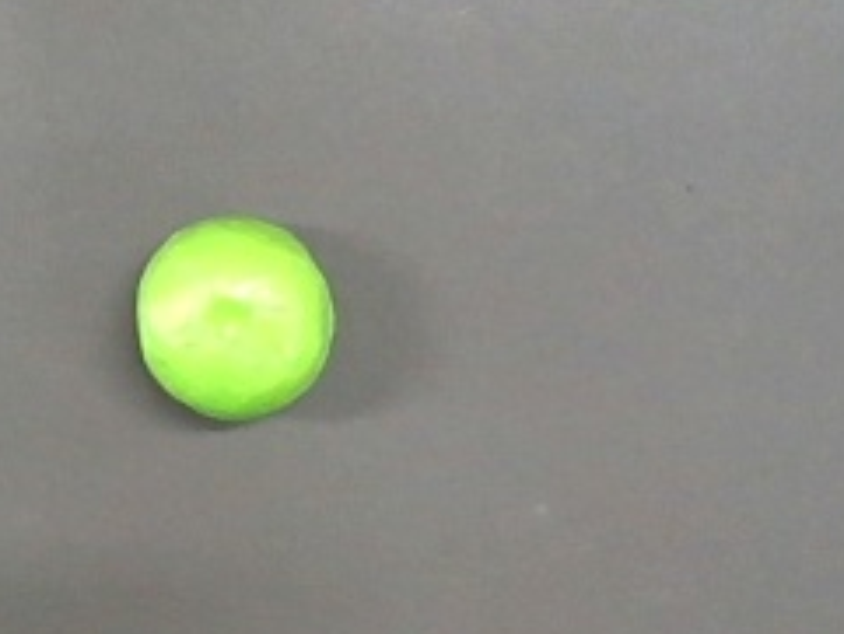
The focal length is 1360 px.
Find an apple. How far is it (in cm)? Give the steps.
Pixel: (236, 313)
Edge pixels: (236, 218), (236, 422)
Apparent size = 422 - 218 = 204 px
True size ≈ 7.6 cm
Depth = focal length × true size / apparent size = 1360 × 7.6 / 204 = 50.7 cm
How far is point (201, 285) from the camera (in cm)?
49.0
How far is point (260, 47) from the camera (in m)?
0.540
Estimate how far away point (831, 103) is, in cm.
54.4
